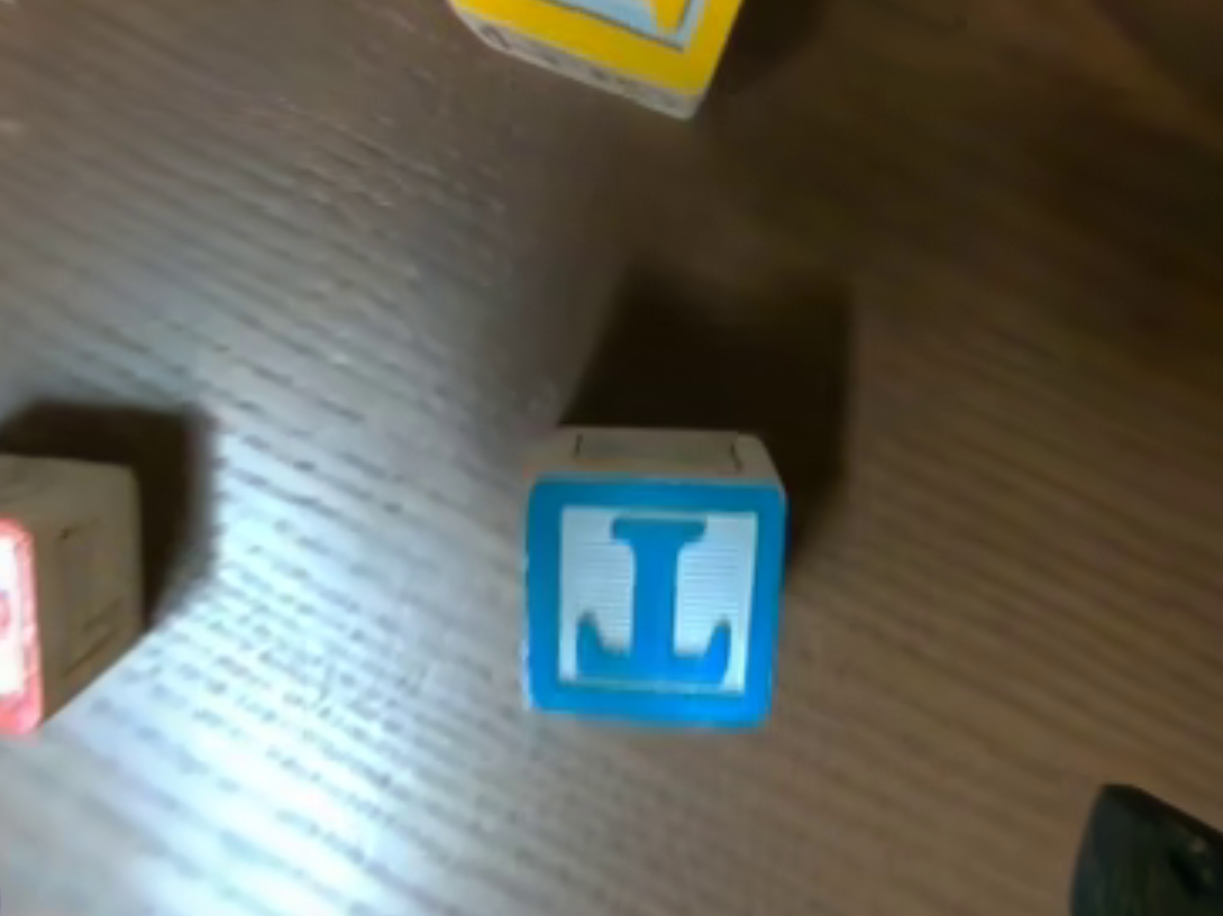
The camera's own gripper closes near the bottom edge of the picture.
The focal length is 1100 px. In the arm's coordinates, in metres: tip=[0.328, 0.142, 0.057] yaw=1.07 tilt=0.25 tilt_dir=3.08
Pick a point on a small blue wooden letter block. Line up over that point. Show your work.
Small blue wooden letter block: pixel (655, 597)
Going straight down, the gripper lands at: (546, 709)
Offset right in the image ≈ 0.013 m
Offset up in the image ≈ 0.015 m
Image right, in the arm's axes = (cos(yaw), sin(yaw)) = (cos(1.07), sin(1.07)) = (0.480, 0.877)
Image up, in the arm's axes = (-sin(yaw), cos(yaw)) = (-0.877, 0.480)
Move = offset right × image right + offset up × image up = 0.013 × (0.480, 0.877) + 0.015 × (-0.877, 0.480) = (-0.007, 0.019) m
Target = tip + move = (0.328, 0.142) + (-0.007, 0.019) = (0.321, 0.161) m
Length of the move = √((-0.007)² + 0.019²) = 0.02025 m
Already lined up (within 0.02 m)? 0.02025 ≥ 0.02, so no
